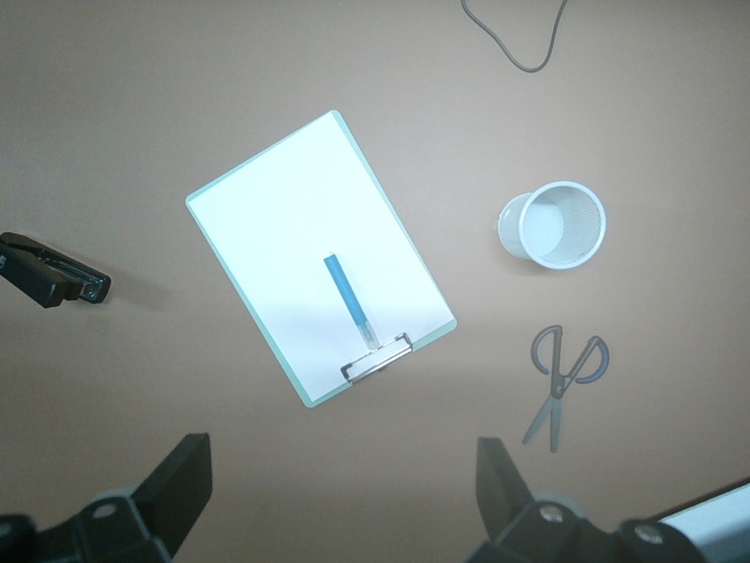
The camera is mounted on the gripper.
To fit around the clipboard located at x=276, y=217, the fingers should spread 22 cm.
